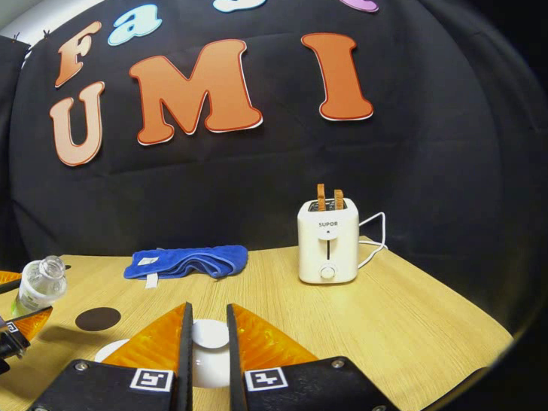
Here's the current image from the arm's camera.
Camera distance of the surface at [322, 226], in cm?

43

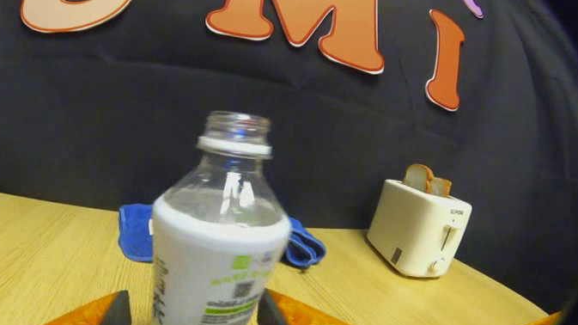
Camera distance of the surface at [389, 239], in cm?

50

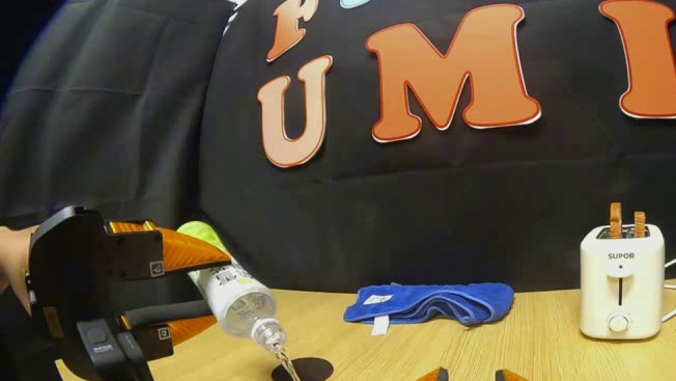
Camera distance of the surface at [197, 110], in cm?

128

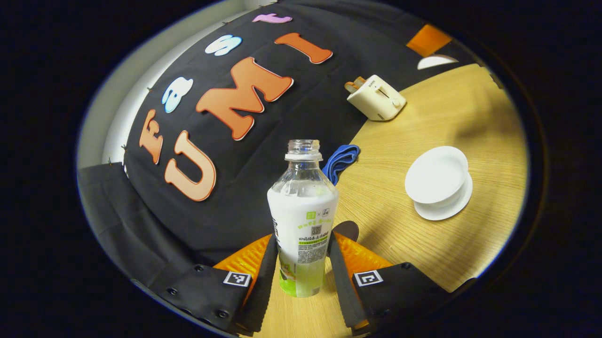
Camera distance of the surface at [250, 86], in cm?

50

